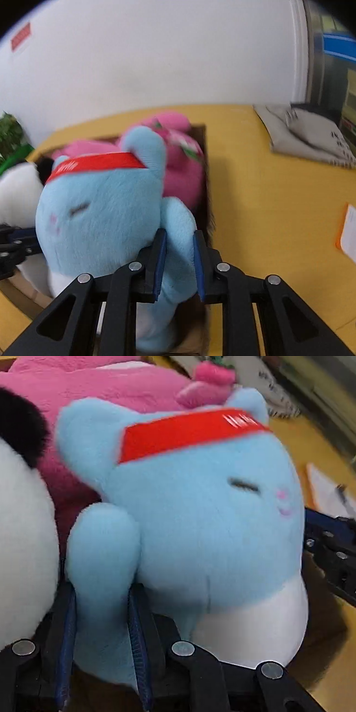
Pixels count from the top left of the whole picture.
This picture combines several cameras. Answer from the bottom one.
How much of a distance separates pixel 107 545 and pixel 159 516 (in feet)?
0.074

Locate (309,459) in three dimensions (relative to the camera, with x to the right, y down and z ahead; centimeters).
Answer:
(28.2, -14.5, 55.8)

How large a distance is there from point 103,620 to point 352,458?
2.525 feet

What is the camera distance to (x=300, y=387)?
0.713 metres

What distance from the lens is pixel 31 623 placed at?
8.4cm

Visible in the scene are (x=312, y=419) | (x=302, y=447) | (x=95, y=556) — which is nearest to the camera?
(x=95, y=556)

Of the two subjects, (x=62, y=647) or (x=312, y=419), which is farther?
(x=312, y=419)

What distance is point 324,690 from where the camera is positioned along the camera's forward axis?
22.7cm

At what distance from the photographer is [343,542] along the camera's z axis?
181 mm

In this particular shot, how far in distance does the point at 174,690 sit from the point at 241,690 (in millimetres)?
19

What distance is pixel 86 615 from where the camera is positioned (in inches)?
4.28

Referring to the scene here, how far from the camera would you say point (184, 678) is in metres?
0.074

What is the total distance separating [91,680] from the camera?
0.178 meters

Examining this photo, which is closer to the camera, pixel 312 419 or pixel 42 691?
pixel 42 691

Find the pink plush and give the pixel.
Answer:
[86, 385]

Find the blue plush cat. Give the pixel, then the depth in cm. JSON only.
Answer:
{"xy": [200, 529], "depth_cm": 10.8}

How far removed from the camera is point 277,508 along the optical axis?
0.119 metres

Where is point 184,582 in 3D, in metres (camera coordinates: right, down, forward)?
(0.003, 0.018, 0.111)
